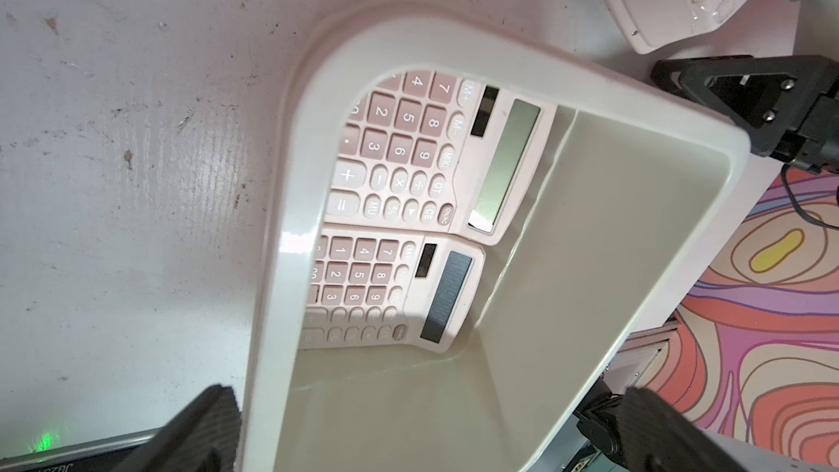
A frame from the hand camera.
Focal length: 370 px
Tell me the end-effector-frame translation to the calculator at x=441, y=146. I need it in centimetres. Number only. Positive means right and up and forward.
(-0.5, 0.6, 17.9)
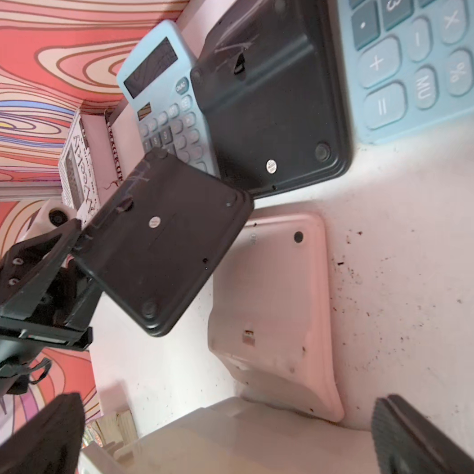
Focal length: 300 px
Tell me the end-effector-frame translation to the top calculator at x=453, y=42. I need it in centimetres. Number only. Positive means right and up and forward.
(9.9, 10.2, 9.9)
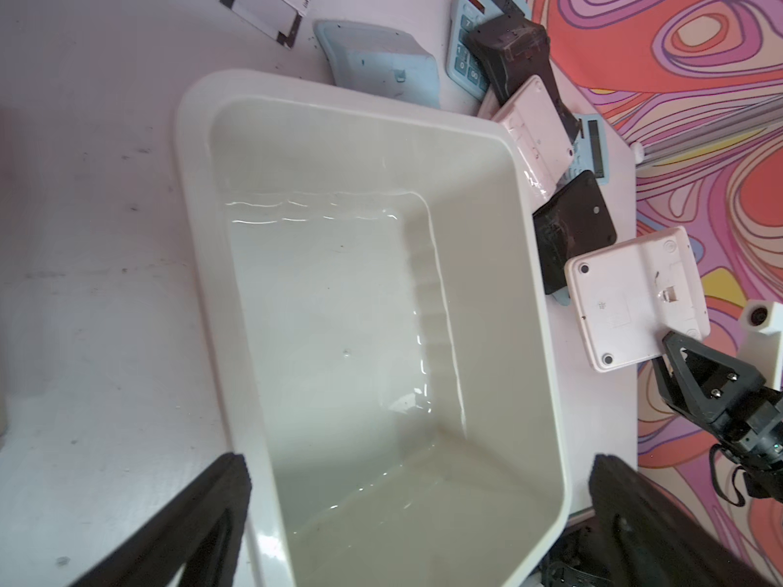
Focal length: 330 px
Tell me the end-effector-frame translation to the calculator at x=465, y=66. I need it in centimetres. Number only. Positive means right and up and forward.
(3.6, 13.5, 42.2)
